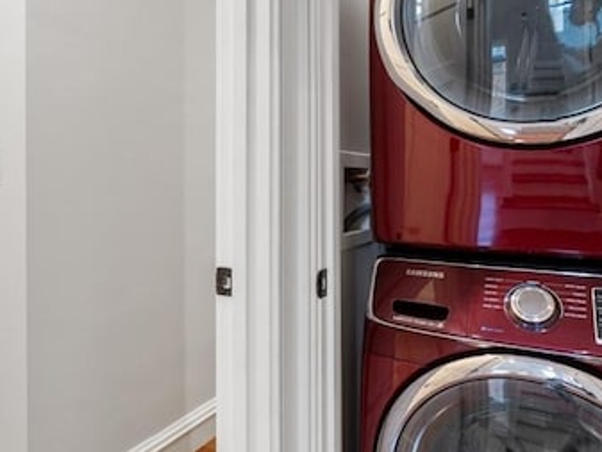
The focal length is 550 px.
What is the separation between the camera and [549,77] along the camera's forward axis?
1079 millimetres

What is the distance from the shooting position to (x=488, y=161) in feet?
3.53

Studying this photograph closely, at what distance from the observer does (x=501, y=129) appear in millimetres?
1062

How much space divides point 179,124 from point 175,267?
0.56 metres

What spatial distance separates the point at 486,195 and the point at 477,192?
2 centimetres

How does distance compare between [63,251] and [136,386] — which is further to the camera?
[136,386]

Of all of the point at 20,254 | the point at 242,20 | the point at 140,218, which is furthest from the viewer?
the point at 140,218

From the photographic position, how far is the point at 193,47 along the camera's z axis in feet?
7.10

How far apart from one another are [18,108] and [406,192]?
1.11 m

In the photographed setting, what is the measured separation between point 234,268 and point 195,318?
1325mm

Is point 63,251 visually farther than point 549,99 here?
Yes

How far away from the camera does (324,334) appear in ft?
3.82

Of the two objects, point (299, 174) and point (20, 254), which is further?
point (20, 254)

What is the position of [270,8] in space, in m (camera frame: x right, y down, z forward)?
(-0.06, -0.40, 0.98)

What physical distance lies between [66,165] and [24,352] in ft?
1.83

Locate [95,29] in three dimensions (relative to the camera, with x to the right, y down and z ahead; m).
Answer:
(-0.67, -0.64, 1.71)

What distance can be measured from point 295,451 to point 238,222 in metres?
0.48

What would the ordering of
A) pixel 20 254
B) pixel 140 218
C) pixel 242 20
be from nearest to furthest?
pixel 242 20
pixel 20 254
pixel 140 218

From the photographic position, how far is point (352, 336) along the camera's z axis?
145 centimetres

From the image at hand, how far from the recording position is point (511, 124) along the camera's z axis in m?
1.06

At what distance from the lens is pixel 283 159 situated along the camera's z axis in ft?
3.43

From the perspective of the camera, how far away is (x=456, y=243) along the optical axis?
1.12m

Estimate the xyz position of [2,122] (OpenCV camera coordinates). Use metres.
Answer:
(-0.87, -0.30, 1.53)
